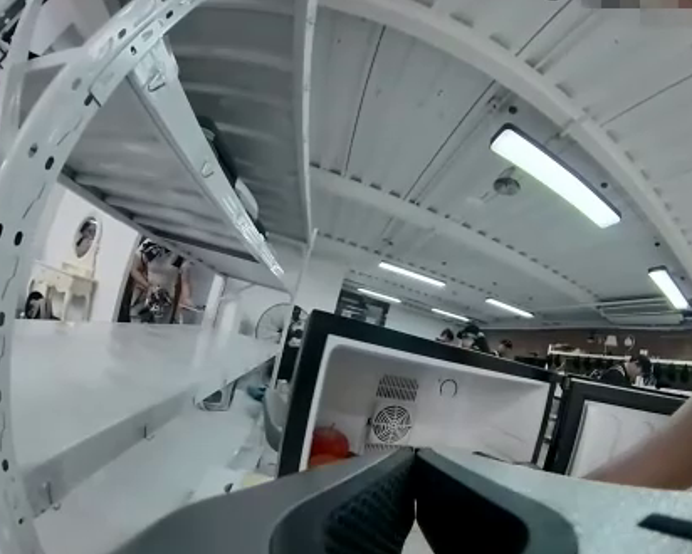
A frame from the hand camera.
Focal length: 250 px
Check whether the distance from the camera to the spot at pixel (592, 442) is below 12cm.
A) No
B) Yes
A) No
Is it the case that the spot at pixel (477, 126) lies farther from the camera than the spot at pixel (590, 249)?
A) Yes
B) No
B) No
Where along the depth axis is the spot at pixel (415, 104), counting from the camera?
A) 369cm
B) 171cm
B) 171cm
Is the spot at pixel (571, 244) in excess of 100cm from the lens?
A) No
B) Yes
B) Yes
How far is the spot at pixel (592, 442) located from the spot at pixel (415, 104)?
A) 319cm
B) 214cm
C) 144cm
B) 214cm
